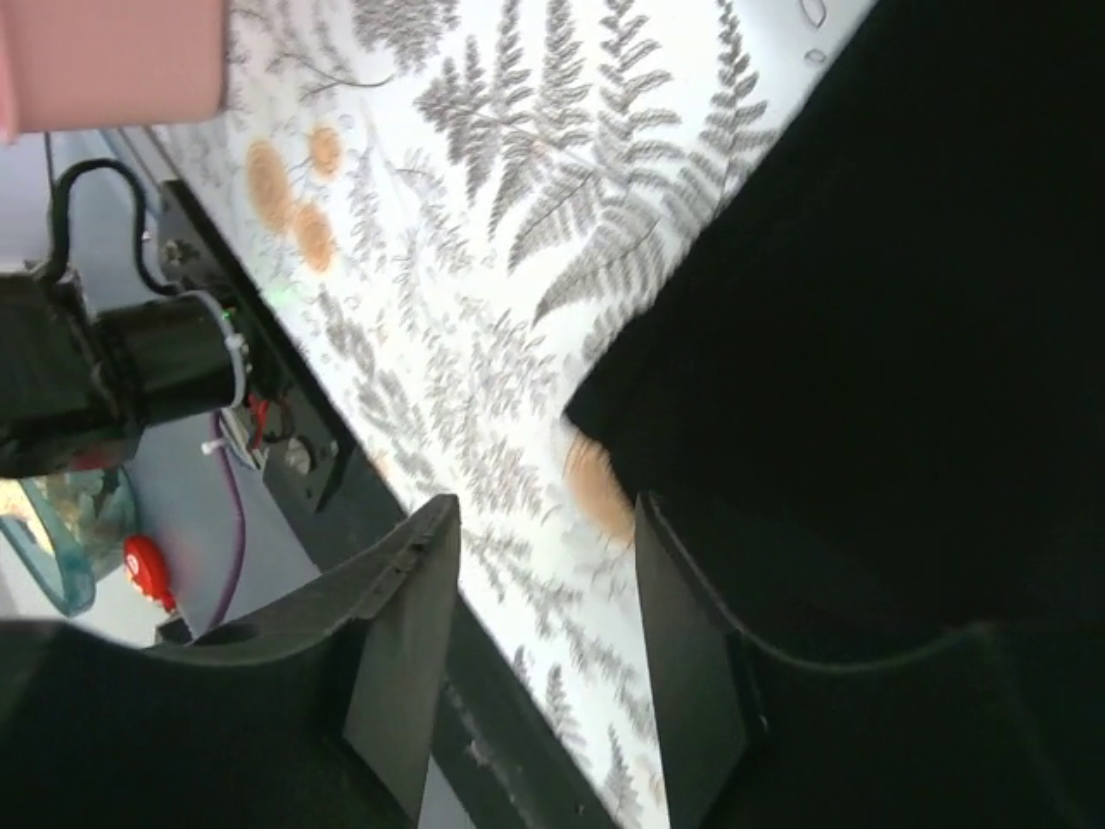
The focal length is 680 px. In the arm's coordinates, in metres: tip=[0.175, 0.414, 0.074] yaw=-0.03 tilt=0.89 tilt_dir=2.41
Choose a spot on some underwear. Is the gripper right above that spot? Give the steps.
Underwear: pixel (898, 311)
Spot straight below the gripper: (673, 448)
Gap right in the image: about 0.053 m
Gap up in the image: about 0.044 m
Image right, in the arm's axes = (cos(yaw), sin(yaw)) = (cos(-0.03), sin(-0.03)) = (1.000, -0.030)
Image up, in the arm's axes = (-sin(yaw), cos(yaw)) = (0.030, 1.000)
Move = gap right * image right + gap up * image up = 0.053 * (1.000, -0.030) + 0.044 * (0.030, 1.000) = (0.054, 0.042) m
New position = tip + move = (0.175, 0.414) + (0.054, 0.042) = (0.229, 0.456) m
Length of the move = sqrt(0.054^2 + 0.042^2) = 0.068 m
Lined up (within 0.02 m)? 0.068 >= 0.02, so no
